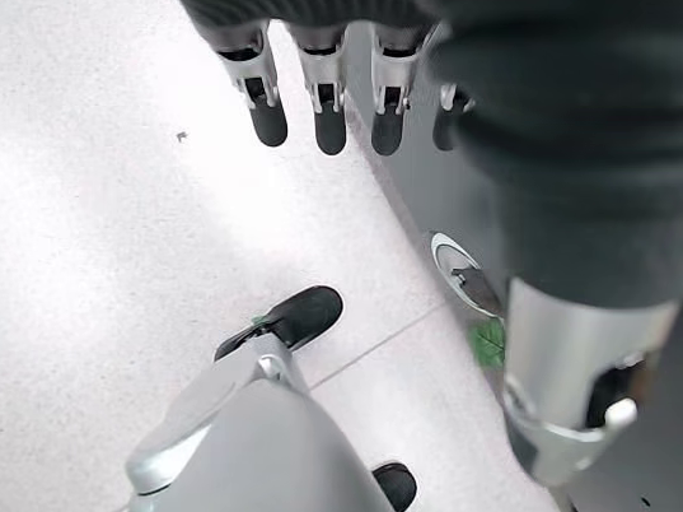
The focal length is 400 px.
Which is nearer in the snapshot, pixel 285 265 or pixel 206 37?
pixel 206 37

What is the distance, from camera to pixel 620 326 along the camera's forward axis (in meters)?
0.06

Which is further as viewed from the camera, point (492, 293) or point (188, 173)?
point (188, 173)

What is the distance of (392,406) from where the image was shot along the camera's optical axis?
21.94 inches

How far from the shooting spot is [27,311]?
53.5 cm

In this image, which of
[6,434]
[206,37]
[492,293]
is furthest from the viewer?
[6,434]

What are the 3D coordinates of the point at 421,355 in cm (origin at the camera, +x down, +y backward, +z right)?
(14.8, -57.3, 11.9)

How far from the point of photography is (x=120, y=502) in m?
0.51

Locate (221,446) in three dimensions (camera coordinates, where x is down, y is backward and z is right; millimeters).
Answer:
(80, -169, -50)

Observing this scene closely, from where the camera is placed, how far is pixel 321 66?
15.1 centimetres

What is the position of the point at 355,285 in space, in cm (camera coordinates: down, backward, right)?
(4.5, -58.3, 2.1)

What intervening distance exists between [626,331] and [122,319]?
591mm

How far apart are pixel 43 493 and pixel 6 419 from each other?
101 mm

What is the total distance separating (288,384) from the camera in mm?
253

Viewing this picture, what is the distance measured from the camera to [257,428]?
0.17 meters

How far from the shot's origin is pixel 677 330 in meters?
0.23

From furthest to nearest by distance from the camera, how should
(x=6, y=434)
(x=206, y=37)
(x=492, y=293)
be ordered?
(x=6, y=434)
(x=492, y=293)
(x=206, y=37)

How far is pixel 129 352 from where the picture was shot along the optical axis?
1.763 feet

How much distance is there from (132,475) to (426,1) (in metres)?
0.26

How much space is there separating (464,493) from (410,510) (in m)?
0.08

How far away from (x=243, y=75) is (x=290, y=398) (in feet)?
0.48

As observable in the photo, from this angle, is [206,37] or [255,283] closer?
[206,37]

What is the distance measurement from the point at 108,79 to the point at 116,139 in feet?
0.29
